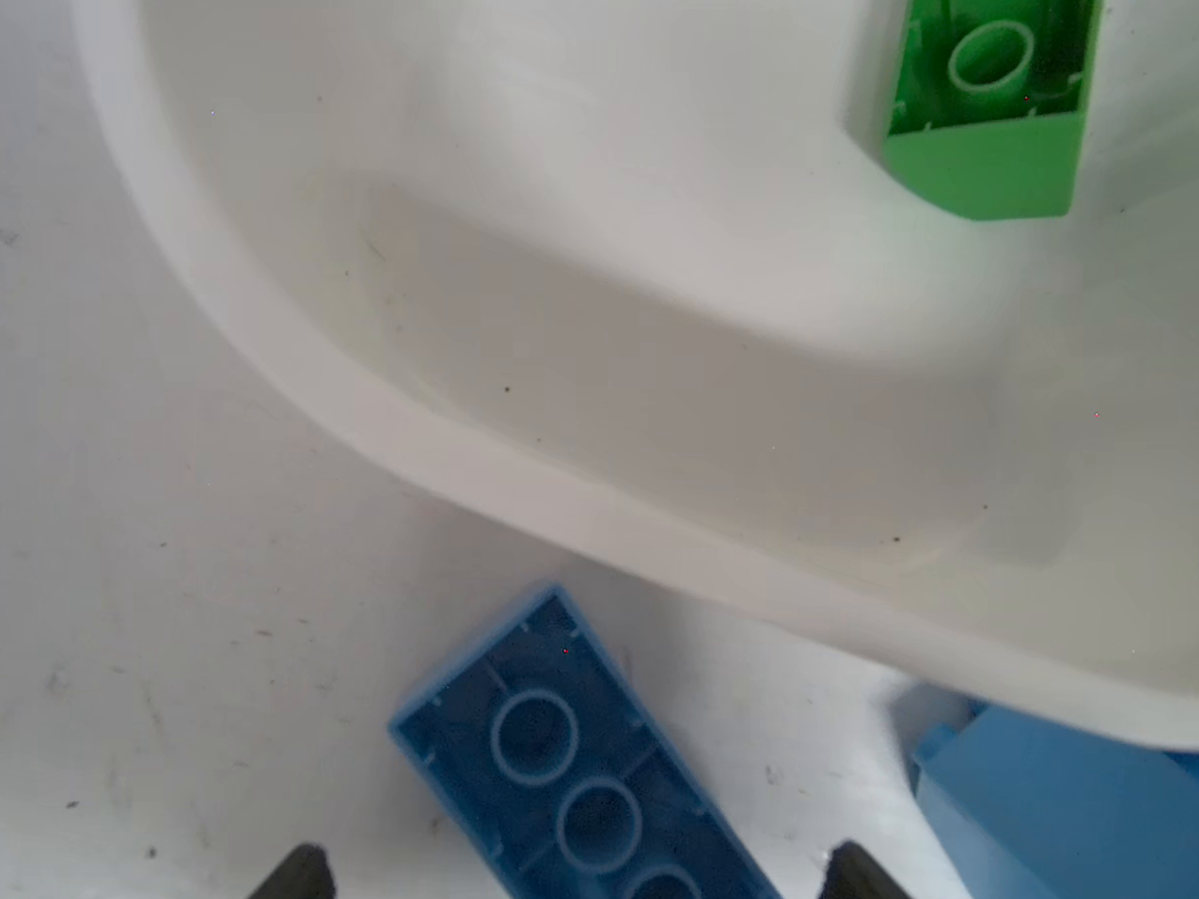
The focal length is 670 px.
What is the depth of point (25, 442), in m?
0.111
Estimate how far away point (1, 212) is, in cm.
11.3
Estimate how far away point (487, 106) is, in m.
0.125
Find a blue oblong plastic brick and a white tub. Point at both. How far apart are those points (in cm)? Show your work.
Blue oblong plastic brick: pixel (533, 741), depth ~ 10.2 cm
White tub: pixel (1107, 464), depth ~ 11.9 cm
Difference across the image ~ 10.9 cm
Depth difference = 11.9 - 10.2 = 1.7 cm
Straight-line distance = sqrt(difference across the image**2 + depth difference**2) = sqrt(10.9**2 + 1.7**2) = 11.0 cm
